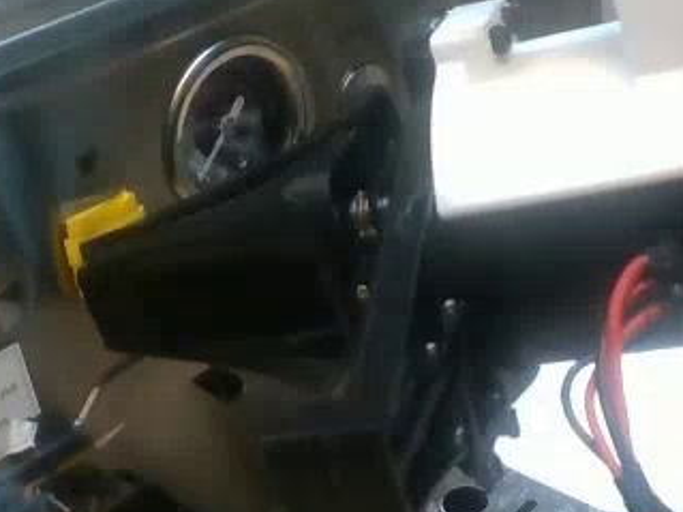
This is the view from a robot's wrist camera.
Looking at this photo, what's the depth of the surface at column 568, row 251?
24.2 cm
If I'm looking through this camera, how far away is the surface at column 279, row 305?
26.1 cm
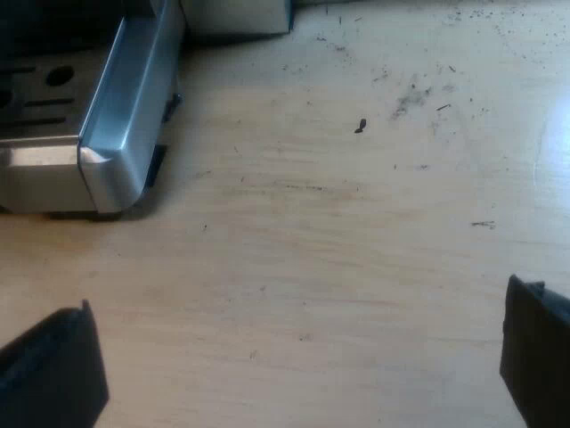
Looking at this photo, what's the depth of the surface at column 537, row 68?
36.7 cm
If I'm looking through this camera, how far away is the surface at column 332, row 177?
34.1 cm
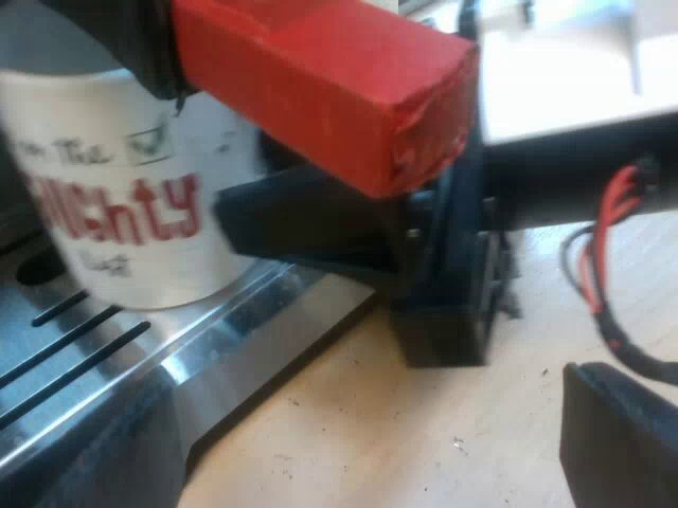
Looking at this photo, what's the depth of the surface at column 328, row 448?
25.1 cm
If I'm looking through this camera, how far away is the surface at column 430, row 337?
17.3 cm
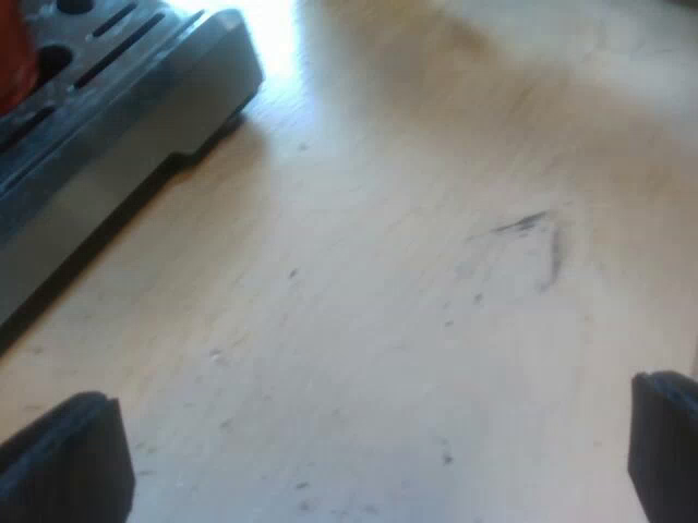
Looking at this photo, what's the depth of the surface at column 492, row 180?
34.0 cm
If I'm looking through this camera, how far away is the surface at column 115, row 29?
29.6 cm
